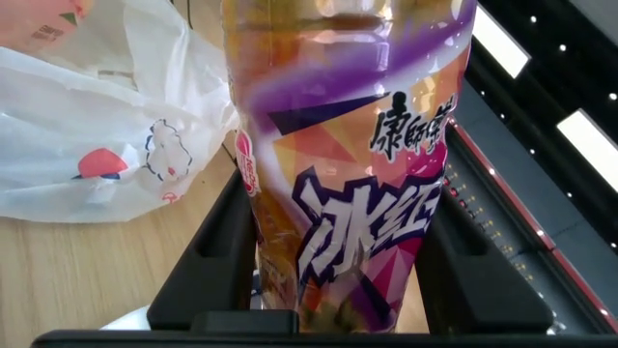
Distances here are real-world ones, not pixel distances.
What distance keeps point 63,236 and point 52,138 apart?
0.162 feet

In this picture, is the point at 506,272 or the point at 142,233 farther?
the point at 142,233

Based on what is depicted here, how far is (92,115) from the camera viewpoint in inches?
6.41

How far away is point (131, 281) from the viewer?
179 millimetres

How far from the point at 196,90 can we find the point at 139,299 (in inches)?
8.07

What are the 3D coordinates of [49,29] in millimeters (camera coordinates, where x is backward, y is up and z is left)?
(-203, 95, 167)

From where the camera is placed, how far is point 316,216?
0.076 m

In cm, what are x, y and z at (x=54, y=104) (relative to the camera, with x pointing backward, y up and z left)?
(-14.9, 3.4, 12.0)

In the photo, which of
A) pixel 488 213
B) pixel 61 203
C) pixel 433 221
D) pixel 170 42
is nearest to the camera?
pixel 433 221

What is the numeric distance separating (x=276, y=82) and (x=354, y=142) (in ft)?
0.067

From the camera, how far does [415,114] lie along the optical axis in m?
0.067

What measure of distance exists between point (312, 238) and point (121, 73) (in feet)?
0.886

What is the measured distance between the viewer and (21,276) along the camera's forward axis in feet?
0.439

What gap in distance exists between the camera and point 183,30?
330 millimetres

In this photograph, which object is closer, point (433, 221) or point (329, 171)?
point (329, 171)

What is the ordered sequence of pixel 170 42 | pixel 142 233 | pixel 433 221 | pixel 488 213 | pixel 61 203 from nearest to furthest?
pixel 433 221
pixel 61 203
pixel 142 233
pixel 170 42
pixel 488 213

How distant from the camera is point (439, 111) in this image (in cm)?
6.9

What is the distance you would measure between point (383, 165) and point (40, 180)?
5.92 inches

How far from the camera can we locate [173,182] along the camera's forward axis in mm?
210

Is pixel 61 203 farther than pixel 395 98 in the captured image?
Yes

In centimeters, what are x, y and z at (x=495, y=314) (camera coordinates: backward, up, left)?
(-6.5, -2.9, -3.9)

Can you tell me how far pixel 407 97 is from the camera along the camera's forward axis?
6.4 cm
